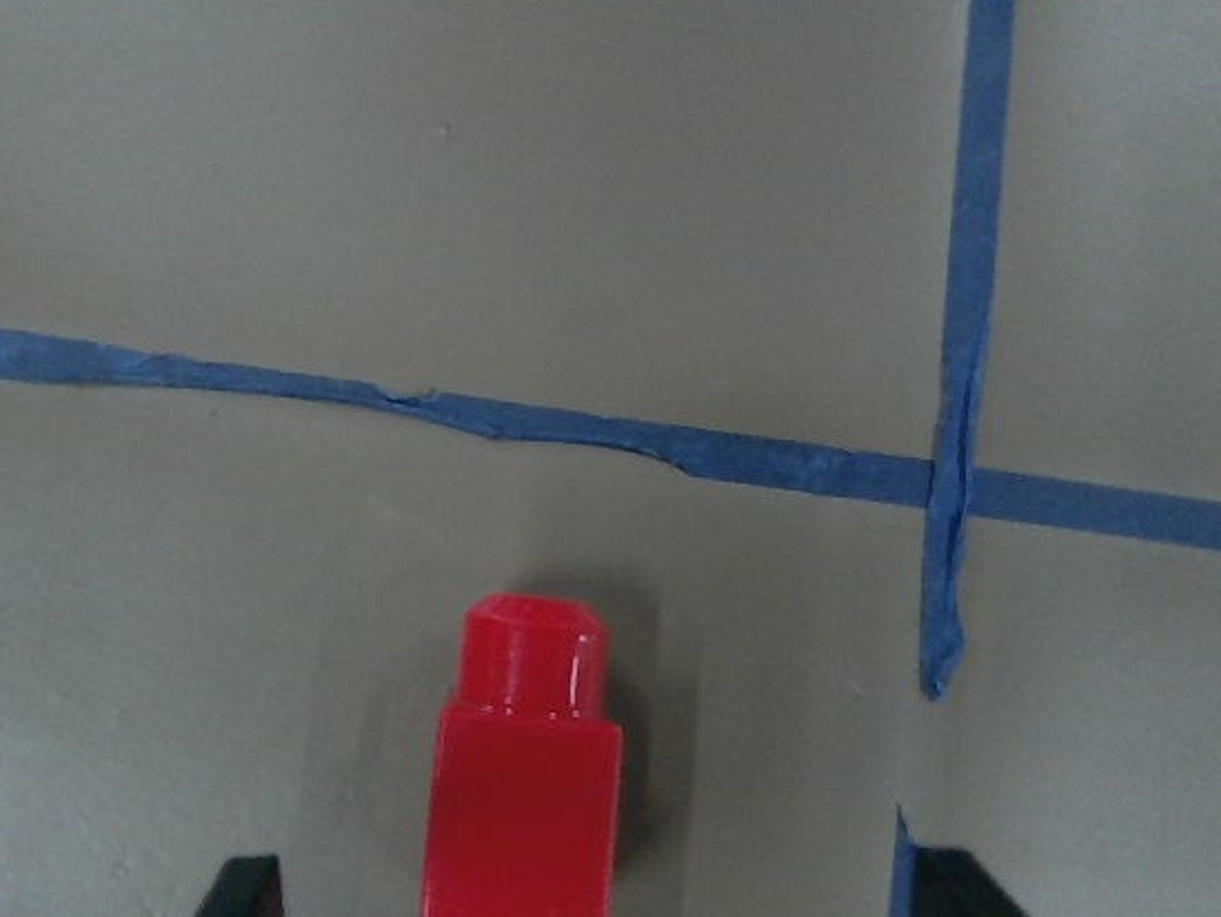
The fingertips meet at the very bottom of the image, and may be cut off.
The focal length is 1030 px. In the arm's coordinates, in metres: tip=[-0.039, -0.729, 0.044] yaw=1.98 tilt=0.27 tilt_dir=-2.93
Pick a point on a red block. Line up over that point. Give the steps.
Red block: at (518, 871)
Going straight down, the gripper lands at: (584, 864)
Offset right in the image ≈ -0.011 m
Offset up in the image ≈ -0.001 m
Image right, in the arm's axes = (cos(yaw), sin(yaw)) = (cos(1.98), sin(1.98)) = (-0.398, 0.917)
Image up, in the arm's axes = (-sin(yaw), cos(yaw)) = (-0.917, -0.398)
Move = offset right × image right + offset up × image up = -0.011 × (-0.398, 0.917) + (-0.001) × (-0.917, -0.398) = (0.005, -0.010) m
Goal = tip + move = (-0.039, -0.729) + (0.005, -0.010) = (-0.034, -0.739) m
Length of the move = √(0.005² + (-0.010)²) = 0.011 m
Lined up already (within 0.02 m)? 0.011 < 0.02, so yes
